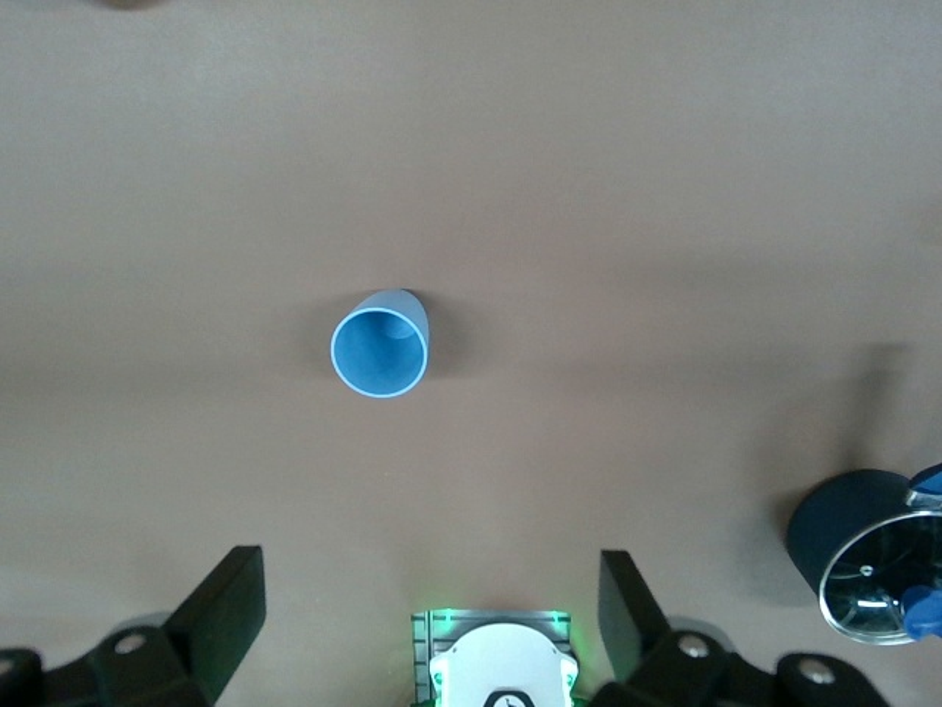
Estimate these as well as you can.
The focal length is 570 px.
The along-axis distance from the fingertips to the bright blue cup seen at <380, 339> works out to 15.1 inches.
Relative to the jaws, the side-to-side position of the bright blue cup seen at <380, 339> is 2.9 inches left.
